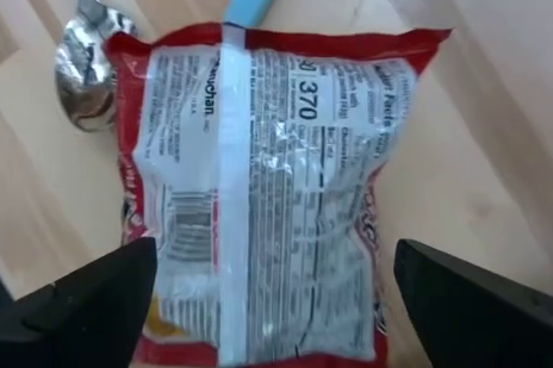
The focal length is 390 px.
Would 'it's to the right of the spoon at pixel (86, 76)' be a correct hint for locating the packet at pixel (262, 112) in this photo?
yes

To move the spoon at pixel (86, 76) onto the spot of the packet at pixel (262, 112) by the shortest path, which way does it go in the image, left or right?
right

